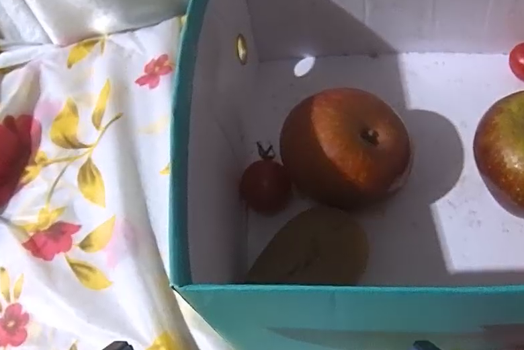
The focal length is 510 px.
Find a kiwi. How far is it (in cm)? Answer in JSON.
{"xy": [321, 248], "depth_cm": 23.2}
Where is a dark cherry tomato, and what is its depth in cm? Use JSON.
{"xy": [265, 181], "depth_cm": 26.6}
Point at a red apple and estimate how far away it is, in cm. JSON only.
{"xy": [343, 145], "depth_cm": 23.2}
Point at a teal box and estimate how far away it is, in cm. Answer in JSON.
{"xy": [410, 11], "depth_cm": 28.8}
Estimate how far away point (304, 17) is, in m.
0.298
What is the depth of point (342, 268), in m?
0.234
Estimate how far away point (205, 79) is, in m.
0.226
